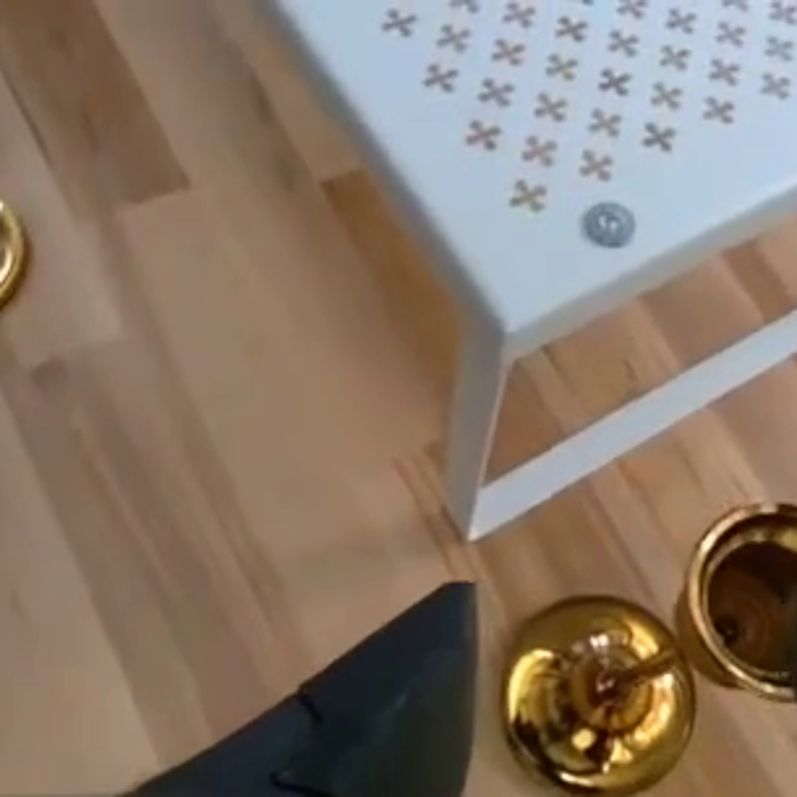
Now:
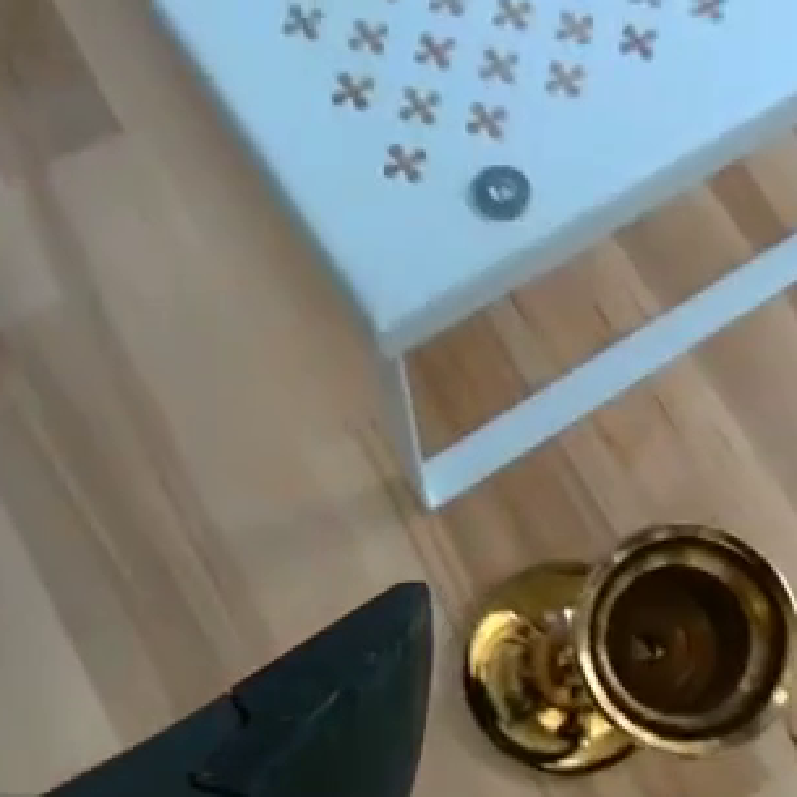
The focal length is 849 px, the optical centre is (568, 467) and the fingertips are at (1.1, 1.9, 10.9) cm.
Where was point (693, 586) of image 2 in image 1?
[767, 569]
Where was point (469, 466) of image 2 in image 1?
[510, 500]
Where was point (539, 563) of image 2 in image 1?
[570, 596]
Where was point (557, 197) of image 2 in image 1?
[658, 230]
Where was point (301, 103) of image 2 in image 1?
[438, 139]
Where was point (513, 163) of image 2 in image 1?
[619, 201]
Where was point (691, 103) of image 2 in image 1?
[764, 161]
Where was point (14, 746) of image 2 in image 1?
[55, 756]
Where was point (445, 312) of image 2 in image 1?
[565, 321]
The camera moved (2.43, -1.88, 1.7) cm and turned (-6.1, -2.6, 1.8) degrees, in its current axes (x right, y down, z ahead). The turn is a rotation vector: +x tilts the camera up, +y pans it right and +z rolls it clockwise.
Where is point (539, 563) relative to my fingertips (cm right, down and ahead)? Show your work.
Same point in image 1: (570, 596)
Lens distortion: small
With the camera's turn undone = (570, 596) rotated by (6.1, 2.6, -1.8) degrees = (611, 504)
Parallax in x = 611 - 539 = 72 px
Pixels from centre = 611 - 568 = 43 px
Depth = (focal length * move right - pixels from centre * move ahead) / parallax = (849 * 2.43 - 43 * 1.7) / 72 = (2063.07 - 73.1) / 72 = 1989.97 / 72 = 27.6 cm
Right of the camera = (x - centre x) * depth / focal length = (539 - 568) * 27.6 / 849 = -0.9 cm
Down from the camera = (y - centre y) * depth / focal length = (563 - 467) * 27.6 / 849 = 3.1 cm
Offset = (right, down, depth) - fingertips = (-0.9, 3.1, 27.6) - (1.1, 1.9, 10.9) = (-2.0, 1.2, 16.7) cm
Between the fingers? no
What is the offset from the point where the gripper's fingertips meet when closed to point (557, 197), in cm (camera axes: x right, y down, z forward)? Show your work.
Same point in image 1: (658, 230)
Lens distortion: small
With the camera's turn undone = (658, 230) rotated by (6.1, 2.6, -1.8) degrees = (692, 124)
Parallax in x = 692 - 557 = 135 px
Pixels from centre = 692 - 568 = 124 px
Depth = (focal length * move right - pixels from centre * move ahead) / parallax = (849 * 2.43 - 124 * 1.7) / 135 = (2063.07 - 210.8) / 135 = 1852.27 / 135 = 13.7 cm
Right of the camera = (x - centre x) * depth / focal length = (557 - 568) * 13.7 / 849 = -0.2 cm
Down from the camera = (y - centre y) * depth / focal length = (197 - 467) * 13.7 / 849 = -4.4 cm
Offset = (right, down, depth) - fingertips = (-0.2, -4.4, 13.7) - (1.1, 1.9, 10.9) = (-1.3, -6.3, 2.8) cm
Between the fingers? no
